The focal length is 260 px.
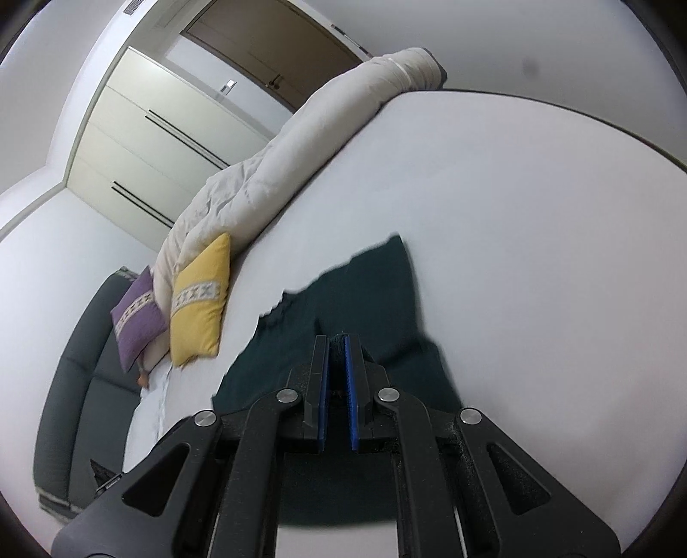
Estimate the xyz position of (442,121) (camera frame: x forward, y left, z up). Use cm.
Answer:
(43.7, -20.1, 30.4)

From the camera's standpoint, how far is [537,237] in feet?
0.690

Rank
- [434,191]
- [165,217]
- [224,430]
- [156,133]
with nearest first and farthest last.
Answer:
[224,430] < [434,191] < [156,133] < [165,217]

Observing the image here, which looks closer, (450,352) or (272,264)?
(450,352)

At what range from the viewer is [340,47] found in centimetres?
195.1

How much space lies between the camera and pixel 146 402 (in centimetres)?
101.1

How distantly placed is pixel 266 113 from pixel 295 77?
48.6cm

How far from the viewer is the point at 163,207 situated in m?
2.141

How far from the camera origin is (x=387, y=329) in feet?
0.974

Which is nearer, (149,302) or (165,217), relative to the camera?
(149,302)

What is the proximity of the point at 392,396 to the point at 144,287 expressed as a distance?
4.778 ft

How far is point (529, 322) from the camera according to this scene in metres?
0.184

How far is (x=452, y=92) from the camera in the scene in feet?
1.527

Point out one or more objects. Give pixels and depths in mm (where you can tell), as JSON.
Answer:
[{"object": "purple cushion", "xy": [138, 318], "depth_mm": 998}, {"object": "grey sofa", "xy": [73, 386]}]

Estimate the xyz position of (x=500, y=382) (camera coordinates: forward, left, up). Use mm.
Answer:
(179, -133, -90)

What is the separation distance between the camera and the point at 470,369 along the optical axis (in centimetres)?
20.6

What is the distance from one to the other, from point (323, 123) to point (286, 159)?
0.159 metres

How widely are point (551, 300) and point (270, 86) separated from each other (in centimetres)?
287.6
